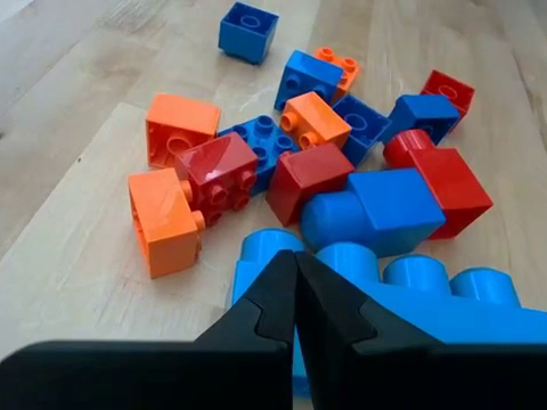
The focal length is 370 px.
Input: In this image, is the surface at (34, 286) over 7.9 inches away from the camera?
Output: no
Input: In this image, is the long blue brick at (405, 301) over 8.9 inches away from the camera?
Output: no
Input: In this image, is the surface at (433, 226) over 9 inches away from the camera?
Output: no
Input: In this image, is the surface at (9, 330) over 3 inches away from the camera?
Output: yes
